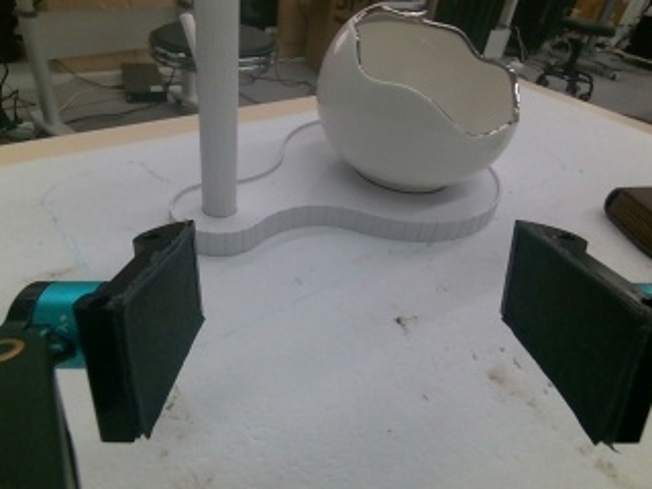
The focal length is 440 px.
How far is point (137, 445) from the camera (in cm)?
16.1
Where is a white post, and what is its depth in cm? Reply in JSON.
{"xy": [223, 157], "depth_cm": 23.8}
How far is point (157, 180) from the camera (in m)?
0.31
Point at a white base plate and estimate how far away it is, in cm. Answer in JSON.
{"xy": [314, 192], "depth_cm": 29.3}
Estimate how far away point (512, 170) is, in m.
0.40
